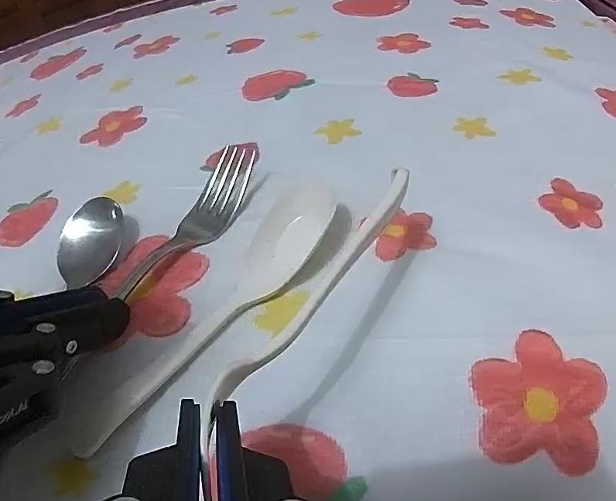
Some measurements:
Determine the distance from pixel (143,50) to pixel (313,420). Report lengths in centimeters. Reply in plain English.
The Euclidean distance from pixel (143,50) to pixel (313,420) measures 44.1 centimeters.
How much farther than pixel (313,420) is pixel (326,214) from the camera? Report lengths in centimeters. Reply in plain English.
The front-to-back separation from pixel (313,420) back to pixel (326,214) is 5.4 centimeters.
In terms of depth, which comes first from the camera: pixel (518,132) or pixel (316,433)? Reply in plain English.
Comparing pixel (518,132) and pixel (316,433), the smaller distance from the camera belongs to pixel (316,433).
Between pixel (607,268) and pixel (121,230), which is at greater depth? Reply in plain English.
Of pixel (607,268) and pixel (121,230), the one farther from the camera is pixel (121,230).
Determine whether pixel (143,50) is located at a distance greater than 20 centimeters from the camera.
Yes
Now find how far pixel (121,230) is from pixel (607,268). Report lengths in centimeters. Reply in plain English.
Taking depth into account, pixel (607,268) and pixel (121,230) are 23.7 centimeters apart.
